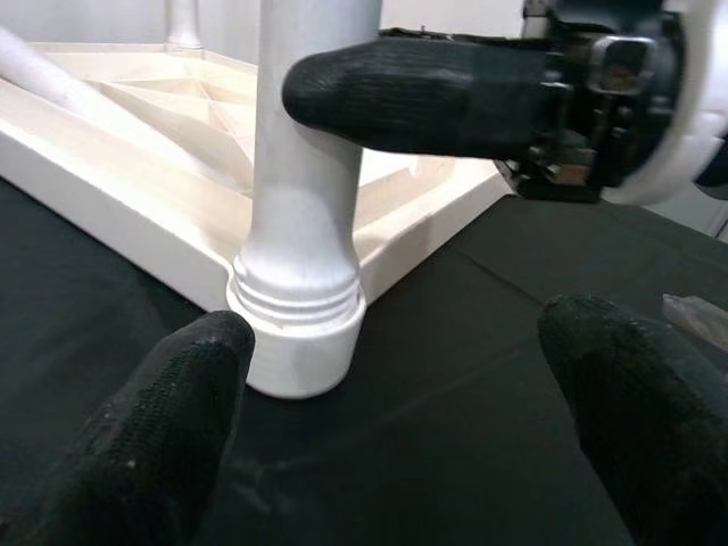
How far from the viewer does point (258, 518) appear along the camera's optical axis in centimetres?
15.0

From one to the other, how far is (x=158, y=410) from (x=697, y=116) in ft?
0.413

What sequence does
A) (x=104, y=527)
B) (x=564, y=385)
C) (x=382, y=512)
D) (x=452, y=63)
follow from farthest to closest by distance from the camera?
(x=382, y=512) → (x=452, y=63) → (x=564, y=385) → (x=104, y=527)

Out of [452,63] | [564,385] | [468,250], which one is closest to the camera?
[564,385]

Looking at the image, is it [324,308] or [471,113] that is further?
[324,308]

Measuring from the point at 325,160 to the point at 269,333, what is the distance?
6.8 cm

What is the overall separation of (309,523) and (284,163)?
0.117 meters

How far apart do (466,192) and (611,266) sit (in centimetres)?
13.6

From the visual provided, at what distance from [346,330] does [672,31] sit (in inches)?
5.36

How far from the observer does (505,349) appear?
248mm

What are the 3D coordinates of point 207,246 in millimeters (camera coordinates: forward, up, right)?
(208, 11, -72)

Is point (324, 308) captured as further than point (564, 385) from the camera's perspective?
Yes

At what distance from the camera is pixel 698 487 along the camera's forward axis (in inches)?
2.30

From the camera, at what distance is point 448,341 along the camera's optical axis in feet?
0.803

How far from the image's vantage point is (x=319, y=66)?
0.117 m

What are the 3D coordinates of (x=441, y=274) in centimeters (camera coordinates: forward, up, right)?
(30.5, -0.2, 4.8)

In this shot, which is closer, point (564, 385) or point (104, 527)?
point (104, 527)

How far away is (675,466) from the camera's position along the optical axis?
6.2 centimetres

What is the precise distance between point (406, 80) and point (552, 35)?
0.040 meters

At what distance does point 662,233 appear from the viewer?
45.4 cm

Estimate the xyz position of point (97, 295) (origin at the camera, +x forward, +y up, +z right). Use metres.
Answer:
(0.225, -0.012, -0.133)

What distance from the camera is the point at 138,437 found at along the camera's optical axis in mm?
62

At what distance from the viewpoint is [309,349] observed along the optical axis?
178mm
